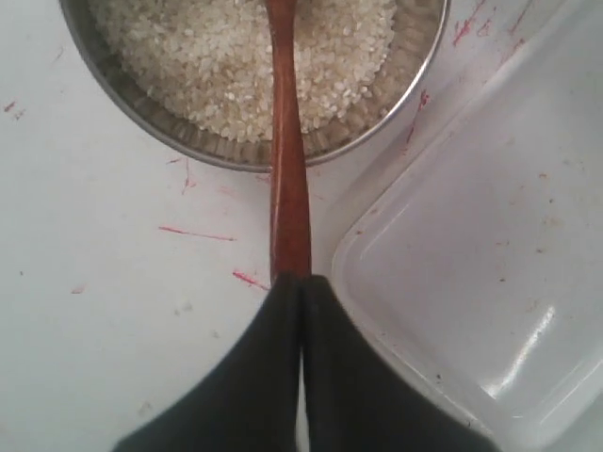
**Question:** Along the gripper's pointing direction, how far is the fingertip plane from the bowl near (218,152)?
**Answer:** 73 millimeters along the approach axis.

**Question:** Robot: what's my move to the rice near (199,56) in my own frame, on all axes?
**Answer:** It needs 39 millimeters left, 62 millimeters up and 98 millimeters forward.

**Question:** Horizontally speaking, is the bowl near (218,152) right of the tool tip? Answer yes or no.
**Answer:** No

